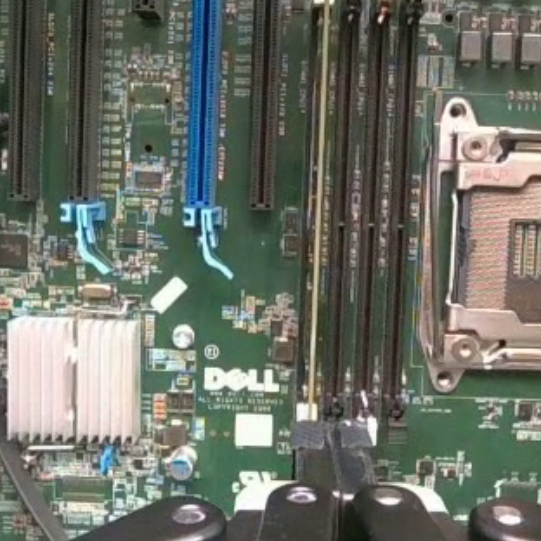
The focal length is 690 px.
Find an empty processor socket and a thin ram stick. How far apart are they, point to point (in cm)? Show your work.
Empty processor socket: at (531, 247), depth ≈ 23.9 cm
Thin ram stick: at (319, 195), depth ≈ 23.6 cm
Offset across the image ≈ 7.7 cm
Depth offset = 23.9 - 23.6 = 0.3 cm
Straight-line distance = √(offset across the image² + depth offset²) = √(7.7² + 0.3²) = 7.7 cm
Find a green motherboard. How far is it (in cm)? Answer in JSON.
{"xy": [170, 312], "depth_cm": 24.2}
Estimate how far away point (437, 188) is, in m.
0.238
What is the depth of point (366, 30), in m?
0.236
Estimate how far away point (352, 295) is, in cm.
23.9
